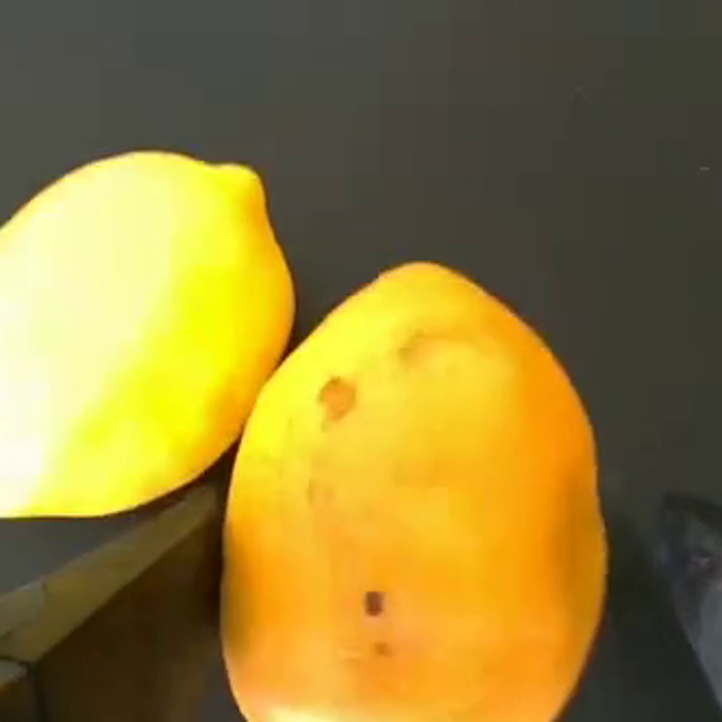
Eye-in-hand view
**is the gripper right of the lemon
True or false?**
True.

**What's the left-right separation from the fingertips to the orange fruit in m? Count right as positive.**
-0.007

